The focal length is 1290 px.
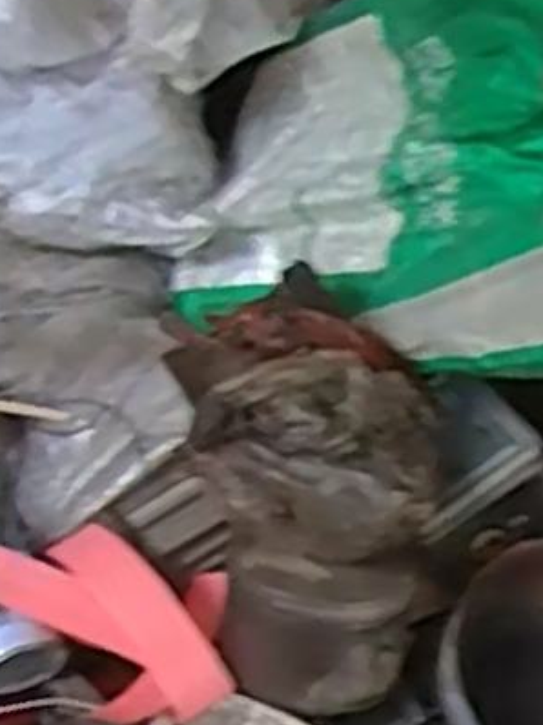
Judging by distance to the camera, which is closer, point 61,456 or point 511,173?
point 511,173

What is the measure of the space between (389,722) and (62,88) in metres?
0.57

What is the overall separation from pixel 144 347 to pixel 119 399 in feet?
0.15

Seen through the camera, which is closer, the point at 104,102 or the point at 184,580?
the point at 184,580

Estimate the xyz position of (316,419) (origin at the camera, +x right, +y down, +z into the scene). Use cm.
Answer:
(2.8, 3.6, 81.0)

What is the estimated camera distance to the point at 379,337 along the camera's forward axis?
34.64 inches

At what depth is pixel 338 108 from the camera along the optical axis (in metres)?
1.02

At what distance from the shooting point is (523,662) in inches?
37.64

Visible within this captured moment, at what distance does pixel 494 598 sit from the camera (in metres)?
0.94

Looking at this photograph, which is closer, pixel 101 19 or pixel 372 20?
pixel 372 20

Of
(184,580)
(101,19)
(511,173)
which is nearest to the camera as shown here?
(511,173)

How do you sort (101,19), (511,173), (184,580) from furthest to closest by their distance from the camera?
(101,19)
(184,580)
(511,173)

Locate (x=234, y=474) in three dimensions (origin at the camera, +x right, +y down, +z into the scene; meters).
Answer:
(-0.025, 0.074, 0.848)

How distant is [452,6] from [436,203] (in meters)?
0.13

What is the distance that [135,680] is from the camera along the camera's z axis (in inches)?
35.12

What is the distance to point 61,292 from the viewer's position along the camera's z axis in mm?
1093

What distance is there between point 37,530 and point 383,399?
307 mm

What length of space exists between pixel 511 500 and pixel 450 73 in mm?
296

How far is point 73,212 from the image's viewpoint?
106.8cm

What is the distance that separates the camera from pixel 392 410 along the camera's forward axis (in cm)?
84.5

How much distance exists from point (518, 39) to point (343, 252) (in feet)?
0.73

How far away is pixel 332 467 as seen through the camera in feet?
2.67

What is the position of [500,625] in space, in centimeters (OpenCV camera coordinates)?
(17.2, 19.7, 95.2)
